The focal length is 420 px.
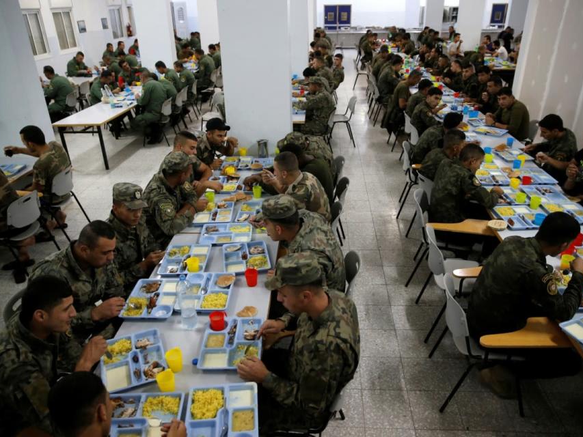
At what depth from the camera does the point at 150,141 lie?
9593 millimetres

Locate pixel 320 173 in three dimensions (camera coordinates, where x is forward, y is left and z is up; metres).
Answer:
(4.93, -0.34, 0.53)

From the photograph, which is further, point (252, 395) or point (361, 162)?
point (361, 162)

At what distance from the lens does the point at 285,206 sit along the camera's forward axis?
3.29 metres

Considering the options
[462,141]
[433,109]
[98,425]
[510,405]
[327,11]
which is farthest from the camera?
[327,11]

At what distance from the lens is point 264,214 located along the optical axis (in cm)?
336

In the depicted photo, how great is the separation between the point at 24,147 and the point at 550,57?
9.48 meters

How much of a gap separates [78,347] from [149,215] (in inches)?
63.3

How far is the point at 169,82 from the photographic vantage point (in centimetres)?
962

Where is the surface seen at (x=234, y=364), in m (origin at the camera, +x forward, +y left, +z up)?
(2.61, 0.36, -0.92)

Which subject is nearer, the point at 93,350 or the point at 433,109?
the point at 93,350

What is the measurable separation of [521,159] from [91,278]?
17.1 ft

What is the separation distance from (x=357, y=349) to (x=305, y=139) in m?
3.79

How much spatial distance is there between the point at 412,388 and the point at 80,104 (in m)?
11.4

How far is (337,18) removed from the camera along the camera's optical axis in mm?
21432

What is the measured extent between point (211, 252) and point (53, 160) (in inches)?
123

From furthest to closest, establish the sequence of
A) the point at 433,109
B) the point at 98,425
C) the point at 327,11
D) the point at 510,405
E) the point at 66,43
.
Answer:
the point at 327,11 > the point at 66,43 > the point at 433,109 > the point at 510,405 > the point at 98,425

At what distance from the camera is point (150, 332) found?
9.33ft

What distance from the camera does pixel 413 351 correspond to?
397cm

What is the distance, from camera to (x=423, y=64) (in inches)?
516

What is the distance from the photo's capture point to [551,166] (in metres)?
5.69

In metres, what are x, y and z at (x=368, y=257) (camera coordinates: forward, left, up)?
(5.39, -1.00, -0.51)
